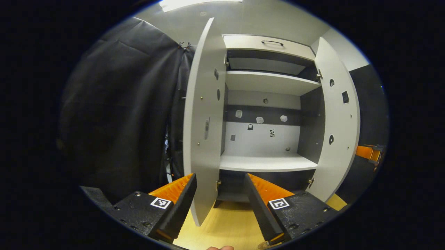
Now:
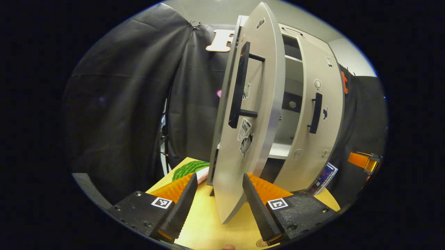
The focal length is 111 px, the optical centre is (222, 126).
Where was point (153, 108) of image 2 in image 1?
[156, 134]
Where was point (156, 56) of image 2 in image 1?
[153, 85]
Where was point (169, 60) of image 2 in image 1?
[165, 88]
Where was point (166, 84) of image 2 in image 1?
[165, 111]
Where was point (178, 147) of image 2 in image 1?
[182, 168]
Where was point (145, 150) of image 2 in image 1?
[152, 171]
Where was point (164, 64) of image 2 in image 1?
[161, 92]
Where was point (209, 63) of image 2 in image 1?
hidden
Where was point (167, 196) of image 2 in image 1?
on the gripper
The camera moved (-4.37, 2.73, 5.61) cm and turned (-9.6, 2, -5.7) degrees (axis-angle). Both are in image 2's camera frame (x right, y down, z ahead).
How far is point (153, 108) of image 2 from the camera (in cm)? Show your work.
Match in image 1: (156, 134)
Lens distortion: too large to triangulate
Depth ≈ 53.3 cm
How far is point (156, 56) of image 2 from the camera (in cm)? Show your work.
Match in image 1: (153, 85)
Lens distortion: too large to triangulate
Depth ≈ 41.2 cm
